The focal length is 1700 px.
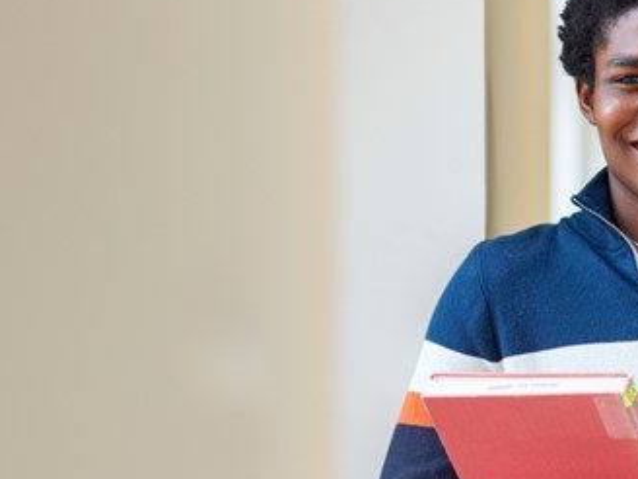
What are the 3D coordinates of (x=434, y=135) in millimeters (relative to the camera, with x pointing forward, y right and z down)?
(1861, 127, -114)

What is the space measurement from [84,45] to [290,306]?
1.20ft

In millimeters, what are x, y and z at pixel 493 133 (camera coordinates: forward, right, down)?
(1918, 197, -120)

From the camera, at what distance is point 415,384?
154 cm

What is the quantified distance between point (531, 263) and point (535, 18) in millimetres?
929

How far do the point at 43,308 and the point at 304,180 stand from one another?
316mm

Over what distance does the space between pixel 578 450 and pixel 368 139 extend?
2.09 ft

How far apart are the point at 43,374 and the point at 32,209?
0.59 feet

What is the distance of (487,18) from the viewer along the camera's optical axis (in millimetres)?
1867

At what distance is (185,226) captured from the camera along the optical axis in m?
1.89

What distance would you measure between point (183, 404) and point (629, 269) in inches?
23.3

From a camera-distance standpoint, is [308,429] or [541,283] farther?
[308,429]

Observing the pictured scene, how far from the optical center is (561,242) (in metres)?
1.56

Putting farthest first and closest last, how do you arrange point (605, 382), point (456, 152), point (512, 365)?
point (456, 152), point (512, 365), point (605, 382)

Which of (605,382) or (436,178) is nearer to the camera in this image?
(605,382)

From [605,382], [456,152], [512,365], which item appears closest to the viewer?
[605,382]

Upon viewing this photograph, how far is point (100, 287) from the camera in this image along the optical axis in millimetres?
1872

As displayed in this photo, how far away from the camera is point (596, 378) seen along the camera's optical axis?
127cm

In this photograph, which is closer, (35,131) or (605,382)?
(605,382)

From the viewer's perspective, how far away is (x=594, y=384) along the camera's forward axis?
126cm

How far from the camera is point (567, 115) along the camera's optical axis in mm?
3329

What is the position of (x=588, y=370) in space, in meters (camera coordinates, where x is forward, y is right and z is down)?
(1.48, 0.24, 0.12)

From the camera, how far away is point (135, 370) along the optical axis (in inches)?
74.0
